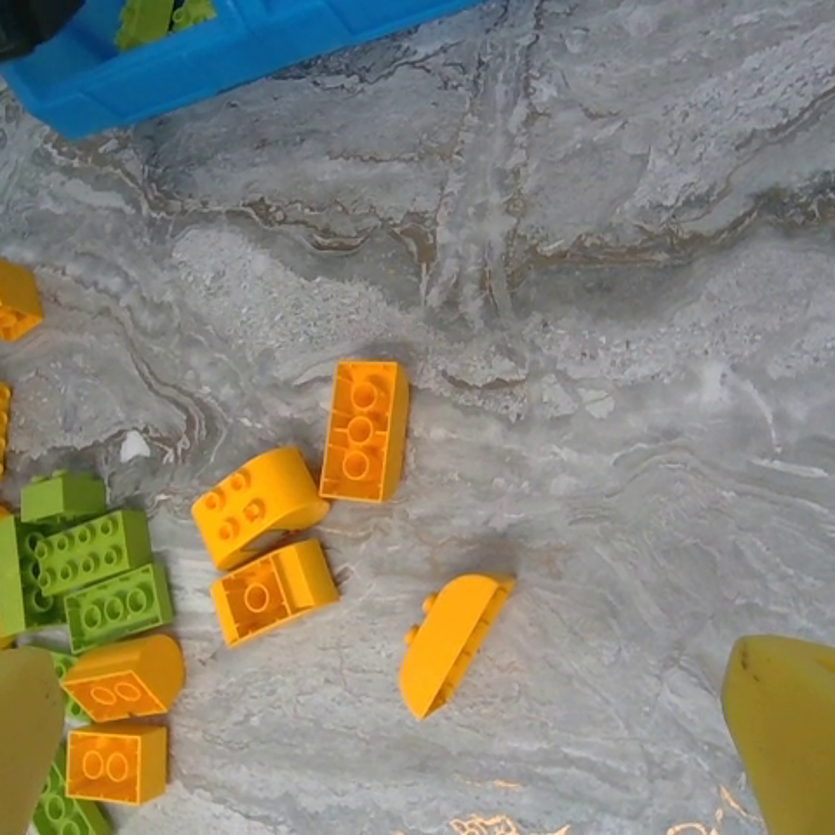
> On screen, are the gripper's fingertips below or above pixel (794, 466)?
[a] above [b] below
b
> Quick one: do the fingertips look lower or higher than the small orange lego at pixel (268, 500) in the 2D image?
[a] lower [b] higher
a
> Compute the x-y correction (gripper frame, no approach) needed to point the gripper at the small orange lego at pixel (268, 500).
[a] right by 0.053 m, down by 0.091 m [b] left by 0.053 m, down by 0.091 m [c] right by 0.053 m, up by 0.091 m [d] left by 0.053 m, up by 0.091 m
b
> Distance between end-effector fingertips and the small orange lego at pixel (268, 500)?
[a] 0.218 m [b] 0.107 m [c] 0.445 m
a
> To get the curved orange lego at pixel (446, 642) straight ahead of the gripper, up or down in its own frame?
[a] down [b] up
a
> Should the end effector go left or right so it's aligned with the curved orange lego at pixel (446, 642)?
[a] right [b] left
a
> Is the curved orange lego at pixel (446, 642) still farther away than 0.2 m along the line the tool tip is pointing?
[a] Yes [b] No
b
